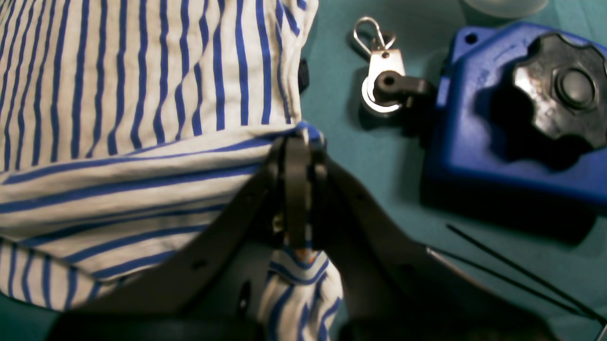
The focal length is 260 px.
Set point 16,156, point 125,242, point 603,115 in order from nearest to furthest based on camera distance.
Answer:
point 603,115 → point 125,242 → point 16,156

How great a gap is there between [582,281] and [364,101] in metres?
0.185

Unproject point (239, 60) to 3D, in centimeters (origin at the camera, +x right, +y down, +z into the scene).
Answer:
(-4.7, -8.1, 18.9)

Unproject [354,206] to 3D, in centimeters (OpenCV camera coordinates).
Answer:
(1.5, 1.0, 7.7)

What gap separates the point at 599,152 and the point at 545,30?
0.245ft

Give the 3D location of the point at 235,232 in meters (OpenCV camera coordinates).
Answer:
(-0.018, 0.016, 0.068)

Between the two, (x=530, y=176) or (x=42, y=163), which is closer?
(x=530, y=176)

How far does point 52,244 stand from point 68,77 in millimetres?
125

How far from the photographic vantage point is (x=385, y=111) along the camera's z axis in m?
0.168

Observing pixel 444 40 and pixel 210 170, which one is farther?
pixel 444 40

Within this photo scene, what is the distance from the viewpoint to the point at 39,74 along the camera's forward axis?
0.200 metres

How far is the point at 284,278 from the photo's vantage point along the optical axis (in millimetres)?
158

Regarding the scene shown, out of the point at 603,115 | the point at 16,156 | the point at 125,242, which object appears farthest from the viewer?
the point at 16,156

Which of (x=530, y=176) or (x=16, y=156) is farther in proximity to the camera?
(x=16, y=156)

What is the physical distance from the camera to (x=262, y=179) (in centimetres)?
9.0

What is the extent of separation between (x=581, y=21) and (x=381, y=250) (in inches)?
10.00

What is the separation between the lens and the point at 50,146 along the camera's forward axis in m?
0.195

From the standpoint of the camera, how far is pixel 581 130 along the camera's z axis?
4.77 inches

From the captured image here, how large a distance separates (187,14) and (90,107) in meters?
0.102

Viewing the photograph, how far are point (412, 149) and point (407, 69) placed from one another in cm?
5.9

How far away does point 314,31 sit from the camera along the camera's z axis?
0.197m

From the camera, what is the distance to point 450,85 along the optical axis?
15.6cm

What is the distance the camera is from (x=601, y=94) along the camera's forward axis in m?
0.122
